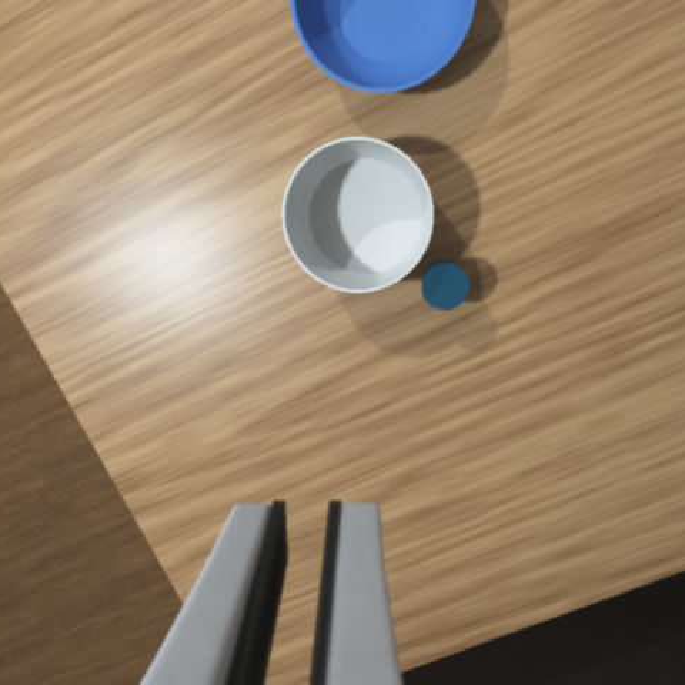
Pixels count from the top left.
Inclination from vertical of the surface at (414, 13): 89 deg
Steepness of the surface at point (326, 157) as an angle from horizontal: 84 deg
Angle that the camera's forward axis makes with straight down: 14 deg
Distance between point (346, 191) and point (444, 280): 10.3 cm
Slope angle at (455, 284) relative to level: 0 deg
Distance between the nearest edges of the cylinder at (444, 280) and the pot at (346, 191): 1.0 cm
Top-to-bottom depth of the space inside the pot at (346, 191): 5.6 cm
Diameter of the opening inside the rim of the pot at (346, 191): 9.9 cm
